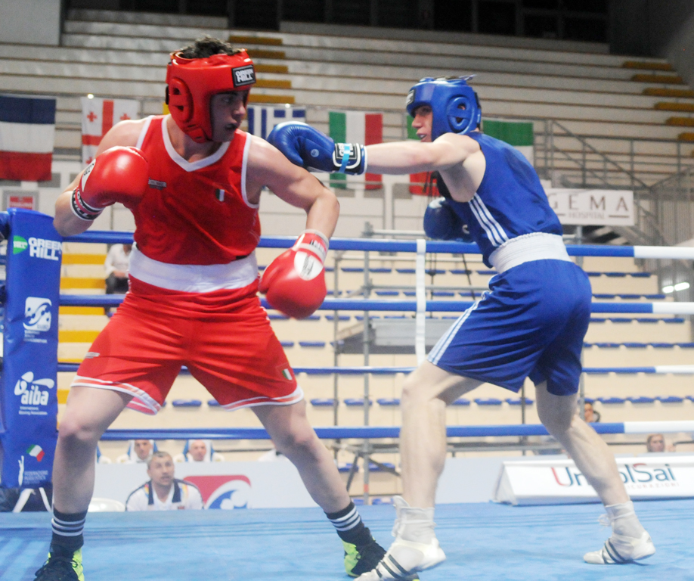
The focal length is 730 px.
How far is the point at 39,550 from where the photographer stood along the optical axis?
2.18 m

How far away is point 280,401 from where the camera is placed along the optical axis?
1946 millimetres

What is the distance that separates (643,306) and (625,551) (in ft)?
3.99

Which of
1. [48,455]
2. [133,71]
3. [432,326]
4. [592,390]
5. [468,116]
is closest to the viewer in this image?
[468,116]

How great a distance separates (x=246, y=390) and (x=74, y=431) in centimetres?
43

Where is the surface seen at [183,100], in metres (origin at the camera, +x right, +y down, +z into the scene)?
(-0.40, -0.46, 1.79)

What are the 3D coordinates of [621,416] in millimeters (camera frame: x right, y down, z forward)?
(3261, 1494, 8719)

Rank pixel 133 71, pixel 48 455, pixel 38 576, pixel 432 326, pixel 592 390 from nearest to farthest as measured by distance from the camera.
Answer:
1. pixel 38 576
2. pixel 48 455
3. pixel 432 326
4. pixel 592 390
5. pixel 133 71

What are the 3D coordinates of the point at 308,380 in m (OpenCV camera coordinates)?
(-0.45, 1.04, 8.45)

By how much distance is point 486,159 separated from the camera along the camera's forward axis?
6.83 feet

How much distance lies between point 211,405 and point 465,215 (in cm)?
616

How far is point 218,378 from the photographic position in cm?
193

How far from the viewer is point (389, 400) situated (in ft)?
27.0

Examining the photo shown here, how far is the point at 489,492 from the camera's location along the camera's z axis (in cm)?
499

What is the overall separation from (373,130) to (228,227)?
8142mm

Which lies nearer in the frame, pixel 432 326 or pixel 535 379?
pixel 535 379

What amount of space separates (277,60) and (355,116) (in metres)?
2.85

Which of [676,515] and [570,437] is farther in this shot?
[676,515]

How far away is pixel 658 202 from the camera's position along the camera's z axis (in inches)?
412

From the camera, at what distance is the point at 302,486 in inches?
192

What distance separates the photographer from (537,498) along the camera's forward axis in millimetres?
3086

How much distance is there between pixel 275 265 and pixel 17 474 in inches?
53.7
